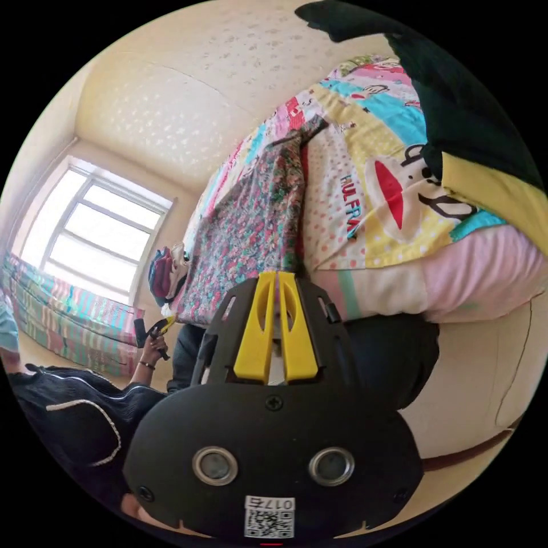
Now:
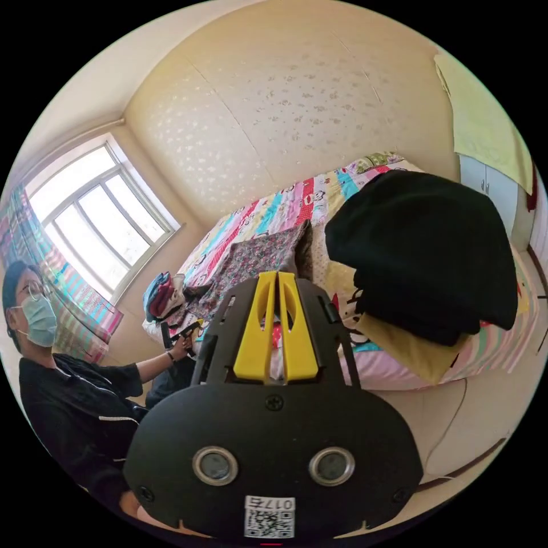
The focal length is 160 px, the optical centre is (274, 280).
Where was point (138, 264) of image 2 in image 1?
[144, 255]
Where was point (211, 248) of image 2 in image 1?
[205, 206]
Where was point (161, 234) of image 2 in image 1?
[157, 219]
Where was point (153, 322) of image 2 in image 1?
[166, 305]
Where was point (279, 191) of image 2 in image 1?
[262, 122]
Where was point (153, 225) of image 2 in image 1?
[146, 214]
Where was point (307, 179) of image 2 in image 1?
[288, 100]
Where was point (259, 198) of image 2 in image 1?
[242, 139]
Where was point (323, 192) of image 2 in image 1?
[310, 99]
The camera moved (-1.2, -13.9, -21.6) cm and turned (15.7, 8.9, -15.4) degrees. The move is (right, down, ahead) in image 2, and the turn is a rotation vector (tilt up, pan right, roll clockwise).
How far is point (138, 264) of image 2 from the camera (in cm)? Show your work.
In image 1: (144, 255)
Lens distortion: too large to triangulate
Depth by eye ~ 157.1 cm
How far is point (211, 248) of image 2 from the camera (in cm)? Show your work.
In image 1: (205, 206)
Lens distortion: too large to triangulate
Depth by eye ~ 144.1 cm
